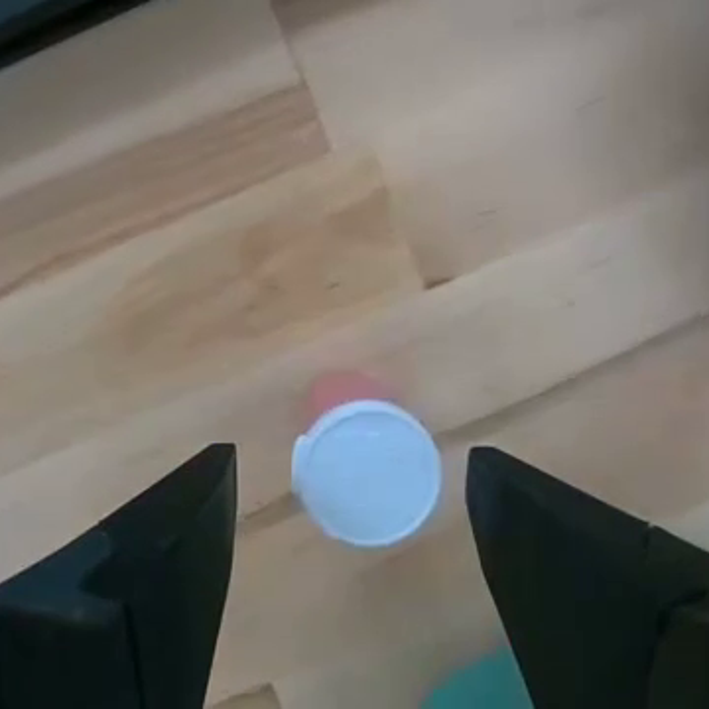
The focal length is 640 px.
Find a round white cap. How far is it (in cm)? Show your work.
Pixel: (363, 455)
Edges: (319, 523), (418, 424)
Size in the image = sqrt((418 - 319)^2 + (523 - 424)^2) = 140 px
True size ≈ 2.5 cm
Distance = focal length * true size / size in the image = 640 * 2.5 / 140 = 11.4 cm
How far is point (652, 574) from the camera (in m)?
0.063
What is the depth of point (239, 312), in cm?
17.2
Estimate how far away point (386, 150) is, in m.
0.167
